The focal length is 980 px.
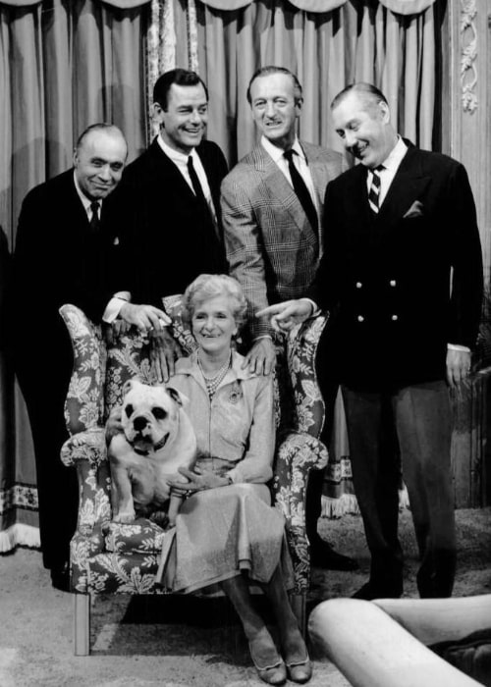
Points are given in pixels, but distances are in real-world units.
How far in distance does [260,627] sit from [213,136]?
1.89 m

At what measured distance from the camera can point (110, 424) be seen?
3.12 meters

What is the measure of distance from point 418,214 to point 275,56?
3.62 ft

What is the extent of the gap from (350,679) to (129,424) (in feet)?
6.16

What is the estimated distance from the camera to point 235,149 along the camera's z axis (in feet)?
12.7

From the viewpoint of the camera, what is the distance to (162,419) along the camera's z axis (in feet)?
9.93

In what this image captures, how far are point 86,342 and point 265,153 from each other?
921mm

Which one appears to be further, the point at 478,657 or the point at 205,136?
the point at 205,136

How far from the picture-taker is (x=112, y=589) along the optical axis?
2.94 metres

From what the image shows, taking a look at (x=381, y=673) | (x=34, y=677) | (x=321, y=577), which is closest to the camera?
(x=381, y=673)

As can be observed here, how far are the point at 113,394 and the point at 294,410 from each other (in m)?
0.61

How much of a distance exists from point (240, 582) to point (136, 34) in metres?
2.12

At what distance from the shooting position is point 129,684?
283cm

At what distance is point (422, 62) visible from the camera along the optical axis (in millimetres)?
3896

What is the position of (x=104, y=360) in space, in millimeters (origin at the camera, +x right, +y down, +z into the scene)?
(-475, 58, 3312)

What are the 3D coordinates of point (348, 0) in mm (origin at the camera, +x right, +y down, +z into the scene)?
(402, -1345, 3852)

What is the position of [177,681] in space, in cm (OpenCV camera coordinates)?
(-20, 98, 285)

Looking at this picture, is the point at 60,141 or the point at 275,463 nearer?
the point at 275,463

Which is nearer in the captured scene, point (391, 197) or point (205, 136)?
point (391, 197)

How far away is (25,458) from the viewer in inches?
157

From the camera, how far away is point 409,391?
3.12 m

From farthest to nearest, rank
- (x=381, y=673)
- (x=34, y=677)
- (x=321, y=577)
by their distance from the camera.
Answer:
(x=321, y=577), (x=34, y=677), (x=381, y=673)

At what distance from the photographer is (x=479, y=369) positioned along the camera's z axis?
375 cm
